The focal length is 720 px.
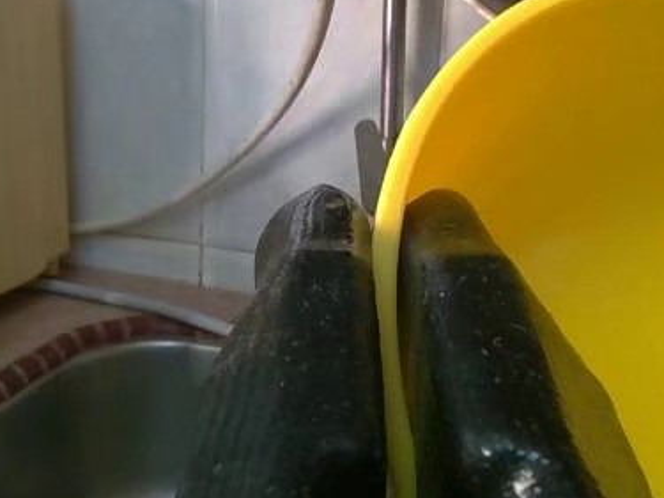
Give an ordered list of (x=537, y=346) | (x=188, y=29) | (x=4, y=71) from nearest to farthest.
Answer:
1. (x=537, y=346)
2. (x=4, y=71)
3. (x=188, y=29)

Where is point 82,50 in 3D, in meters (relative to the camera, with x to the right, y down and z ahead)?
(-0.216, -0.171, 0.596)

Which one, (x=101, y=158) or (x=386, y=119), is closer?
(x=386, y=119)

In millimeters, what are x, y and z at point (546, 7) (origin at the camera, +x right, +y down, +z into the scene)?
(29, -33, 95)

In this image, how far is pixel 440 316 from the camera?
0.227ft

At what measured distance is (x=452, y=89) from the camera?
92mm

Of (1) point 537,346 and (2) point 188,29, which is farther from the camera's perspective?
(2) point 188,29

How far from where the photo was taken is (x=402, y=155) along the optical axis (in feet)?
0.296

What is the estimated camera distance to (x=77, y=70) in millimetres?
602

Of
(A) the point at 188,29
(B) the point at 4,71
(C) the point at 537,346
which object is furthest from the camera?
(A) the point at 188,29

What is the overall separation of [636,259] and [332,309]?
0.322 ft

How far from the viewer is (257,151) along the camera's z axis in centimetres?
58.0

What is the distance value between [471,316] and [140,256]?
59.3 cm

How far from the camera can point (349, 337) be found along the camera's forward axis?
0.065 meters

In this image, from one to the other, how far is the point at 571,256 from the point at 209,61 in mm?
480

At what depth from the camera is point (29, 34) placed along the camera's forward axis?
0.522 metres

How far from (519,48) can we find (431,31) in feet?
1.452

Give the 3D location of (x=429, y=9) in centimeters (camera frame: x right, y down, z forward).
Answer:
(7.2, -17.7, 51.5)

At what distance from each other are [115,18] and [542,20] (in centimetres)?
55.5

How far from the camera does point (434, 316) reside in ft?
0.229

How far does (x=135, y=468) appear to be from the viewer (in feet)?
1.790

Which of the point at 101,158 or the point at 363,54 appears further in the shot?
the point at 101,158

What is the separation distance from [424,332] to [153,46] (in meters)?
0.563
